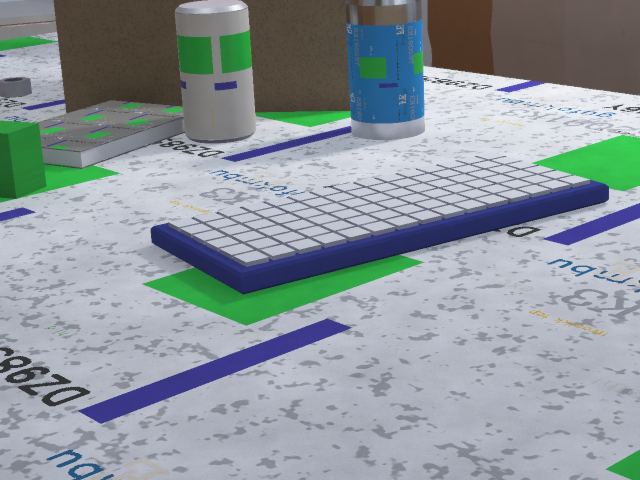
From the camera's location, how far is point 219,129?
3.777 ft

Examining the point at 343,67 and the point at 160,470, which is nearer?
the point at 160,470

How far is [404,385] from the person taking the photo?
0.637 metres

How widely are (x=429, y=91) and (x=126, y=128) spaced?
34.1 centimetres

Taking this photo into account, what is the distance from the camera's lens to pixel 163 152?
113.7 centimetres

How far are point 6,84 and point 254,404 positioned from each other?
89.0 centimetres

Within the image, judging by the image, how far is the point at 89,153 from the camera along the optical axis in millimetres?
1102

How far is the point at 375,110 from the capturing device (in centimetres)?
113.2

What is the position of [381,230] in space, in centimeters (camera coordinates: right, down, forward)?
(4.0, -0.6, 82.9)

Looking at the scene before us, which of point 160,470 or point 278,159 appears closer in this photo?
point 160,470

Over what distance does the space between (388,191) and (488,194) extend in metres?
0.072

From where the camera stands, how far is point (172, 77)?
1.282 m

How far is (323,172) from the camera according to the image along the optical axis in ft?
3.418

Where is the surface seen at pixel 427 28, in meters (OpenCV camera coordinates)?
(0.144, -0.284, 1.713)

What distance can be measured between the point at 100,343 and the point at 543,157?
1.558 feet

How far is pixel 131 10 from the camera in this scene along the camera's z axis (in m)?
1.267

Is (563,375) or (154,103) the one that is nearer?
(563,375)

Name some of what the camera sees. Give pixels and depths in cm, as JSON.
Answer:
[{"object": "book", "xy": [107, 132], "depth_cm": 115.4}, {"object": "keyboard", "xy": [371, 219], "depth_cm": 85.2}]
